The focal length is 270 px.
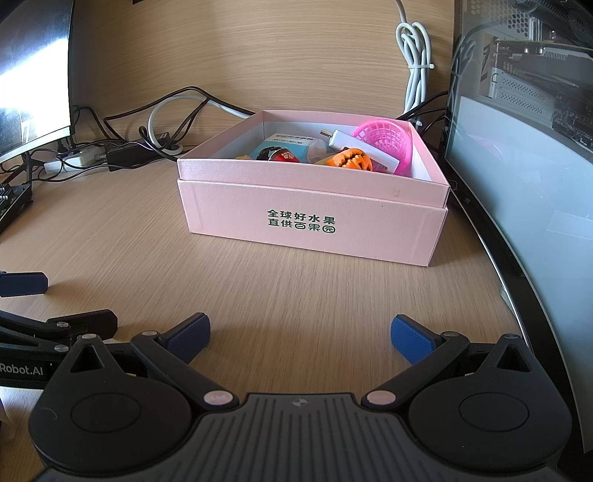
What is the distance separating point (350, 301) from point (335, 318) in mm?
17

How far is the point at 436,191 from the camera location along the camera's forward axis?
154mm

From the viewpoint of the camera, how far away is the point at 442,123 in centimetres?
32.4

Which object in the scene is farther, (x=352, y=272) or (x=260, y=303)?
(x=352, y=272)

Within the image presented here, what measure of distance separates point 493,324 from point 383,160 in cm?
19.6

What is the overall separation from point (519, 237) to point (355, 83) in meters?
0.31

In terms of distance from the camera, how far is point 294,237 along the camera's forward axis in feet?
0.66

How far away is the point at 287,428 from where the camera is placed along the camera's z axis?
0.152 feet

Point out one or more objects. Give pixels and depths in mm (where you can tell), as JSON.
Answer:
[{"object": "orange pumpkin toy", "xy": [350, 159], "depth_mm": 241}, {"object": "bundled white cable", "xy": [414, 62]}, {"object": "pink mesh basket", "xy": [389, 139]}, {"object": "glass-sided computer case", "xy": [526, 156]}, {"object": "pink cardboard box", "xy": [311, 230], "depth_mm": 194}, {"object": "blue packet", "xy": [287, 142]}]

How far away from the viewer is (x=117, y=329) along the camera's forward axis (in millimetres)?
137

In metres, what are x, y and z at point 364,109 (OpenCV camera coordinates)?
(0.095, -0.204, 0.359)

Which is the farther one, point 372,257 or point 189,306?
point 372,257

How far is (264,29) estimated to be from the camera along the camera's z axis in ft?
0.99

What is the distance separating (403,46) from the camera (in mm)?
286

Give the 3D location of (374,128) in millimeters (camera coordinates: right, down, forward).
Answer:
(91, -148, 308)

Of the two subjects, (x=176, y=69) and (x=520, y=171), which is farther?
(x=176, y=69)

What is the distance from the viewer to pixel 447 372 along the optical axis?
0.07 metres

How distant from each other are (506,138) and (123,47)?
593 mm
